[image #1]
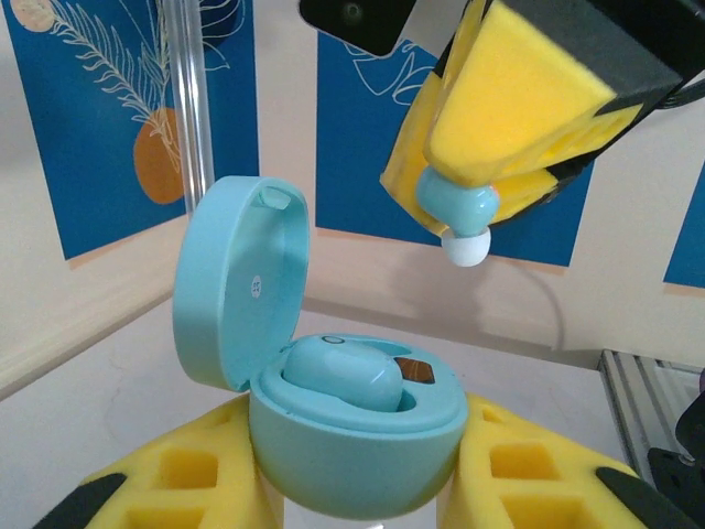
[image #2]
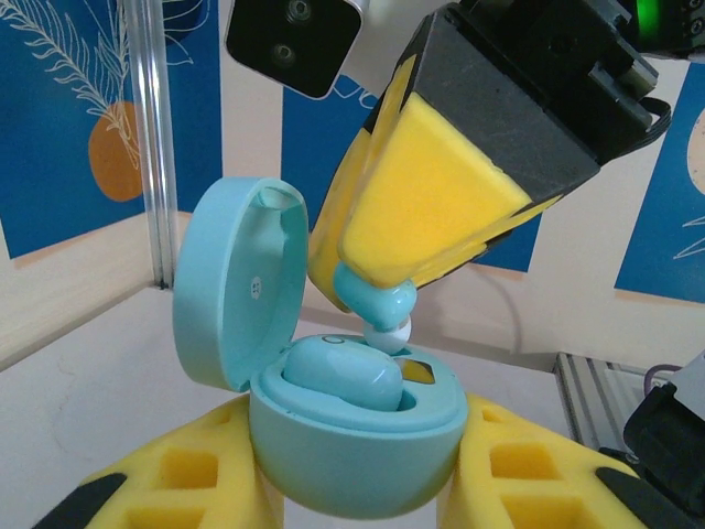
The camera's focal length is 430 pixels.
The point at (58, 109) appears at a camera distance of 59.0 cm.
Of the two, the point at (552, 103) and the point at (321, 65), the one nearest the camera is the point at (552, 103).
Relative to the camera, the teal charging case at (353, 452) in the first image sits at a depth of 7.0 cm.
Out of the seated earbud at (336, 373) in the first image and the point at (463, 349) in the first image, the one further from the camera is the point at (463, 349) in the first image.
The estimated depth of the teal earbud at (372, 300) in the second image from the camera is 9.7 cm.
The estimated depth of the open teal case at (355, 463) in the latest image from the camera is 6.7 cm.
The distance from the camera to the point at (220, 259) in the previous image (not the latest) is 7.5 cm.
